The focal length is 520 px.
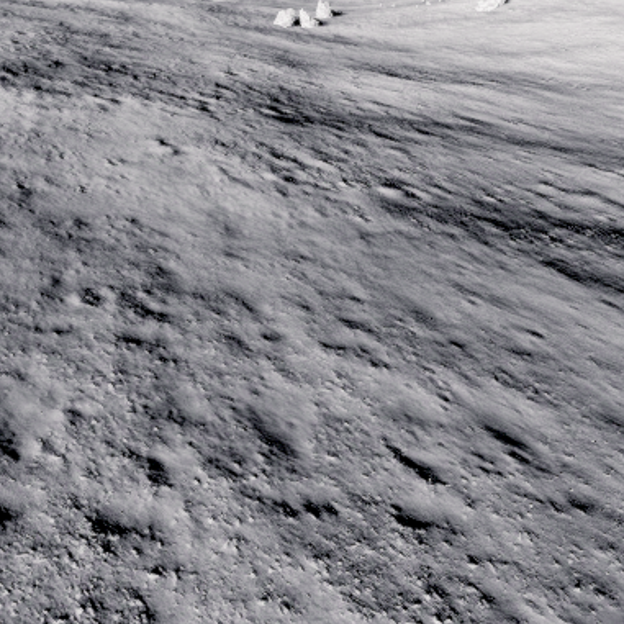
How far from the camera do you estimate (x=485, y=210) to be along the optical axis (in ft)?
67.0

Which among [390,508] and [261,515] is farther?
[390,508]

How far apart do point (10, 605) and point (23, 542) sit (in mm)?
763

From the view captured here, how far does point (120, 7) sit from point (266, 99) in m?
52.0

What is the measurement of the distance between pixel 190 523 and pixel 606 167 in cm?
3042

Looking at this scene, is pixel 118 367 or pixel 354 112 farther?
pixel 354 112

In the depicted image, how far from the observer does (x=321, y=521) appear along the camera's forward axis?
7168mm

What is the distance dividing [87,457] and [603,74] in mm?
65696

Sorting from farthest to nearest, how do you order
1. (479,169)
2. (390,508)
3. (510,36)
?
(510,36)
(479,169)
(390,508)

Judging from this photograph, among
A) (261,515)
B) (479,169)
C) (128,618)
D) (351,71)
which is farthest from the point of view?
(351,71)

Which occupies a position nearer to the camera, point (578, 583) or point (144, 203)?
point (578, 583)

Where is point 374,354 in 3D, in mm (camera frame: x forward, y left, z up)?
(10909, -1177, -875)

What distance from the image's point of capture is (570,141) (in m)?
34.9

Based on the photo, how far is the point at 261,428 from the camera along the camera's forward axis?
8.42 meters

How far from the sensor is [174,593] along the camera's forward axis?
583 centimetres

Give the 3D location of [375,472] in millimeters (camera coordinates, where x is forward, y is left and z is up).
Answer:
(8164, -913, -2454)

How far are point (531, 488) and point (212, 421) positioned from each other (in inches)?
198

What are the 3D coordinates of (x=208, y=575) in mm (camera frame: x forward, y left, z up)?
(6116, 1264, -3179)

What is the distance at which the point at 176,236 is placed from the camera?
45.6ft

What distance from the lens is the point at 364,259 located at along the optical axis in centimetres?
1481

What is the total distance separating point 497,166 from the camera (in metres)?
26.7

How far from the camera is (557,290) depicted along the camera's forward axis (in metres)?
15.3

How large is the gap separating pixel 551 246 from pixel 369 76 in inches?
1317
